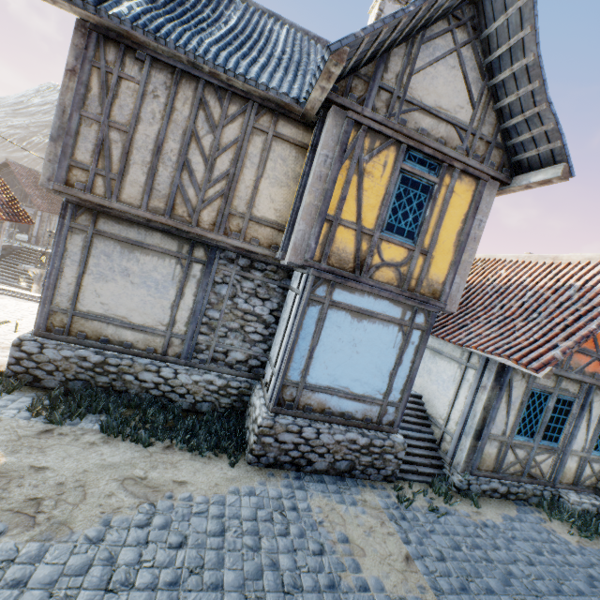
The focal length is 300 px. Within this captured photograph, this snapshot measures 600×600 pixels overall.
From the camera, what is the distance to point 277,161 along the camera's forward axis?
6328mm

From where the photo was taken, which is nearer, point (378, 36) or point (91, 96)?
point (378, 36)

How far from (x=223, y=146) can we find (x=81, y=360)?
5.38 m

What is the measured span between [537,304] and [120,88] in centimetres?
1008

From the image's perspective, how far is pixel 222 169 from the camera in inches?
241

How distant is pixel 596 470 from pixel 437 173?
30.0ft

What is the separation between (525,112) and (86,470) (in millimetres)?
9873

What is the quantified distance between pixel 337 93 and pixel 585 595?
9734 mm

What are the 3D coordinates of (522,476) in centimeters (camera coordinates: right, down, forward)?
(564, 448, 760)

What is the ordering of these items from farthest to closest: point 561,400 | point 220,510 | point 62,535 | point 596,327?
point 561,400 → point 596,327 → point 220,510 → point 62,535

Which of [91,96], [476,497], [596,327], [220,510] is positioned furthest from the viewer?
[476,497]

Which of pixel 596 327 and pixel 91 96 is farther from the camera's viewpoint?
pixel 596 327

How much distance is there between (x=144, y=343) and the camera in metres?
6.81

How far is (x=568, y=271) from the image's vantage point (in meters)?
7.57

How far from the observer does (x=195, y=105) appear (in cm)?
581

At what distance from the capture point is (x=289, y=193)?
255 inches

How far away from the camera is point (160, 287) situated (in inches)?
264

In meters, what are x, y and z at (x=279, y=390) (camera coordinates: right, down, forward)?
(-0.40, 1.81, 6.00)

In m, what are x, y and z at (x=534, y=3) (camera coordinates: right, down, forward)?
(3.89, -4.91, 4.97)

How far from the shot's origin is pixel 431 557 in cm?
491

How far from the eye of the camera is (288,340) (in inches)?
238

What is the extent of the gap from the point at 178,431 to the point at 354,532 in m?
3.63

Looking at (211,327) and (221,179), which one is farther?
(211,327)
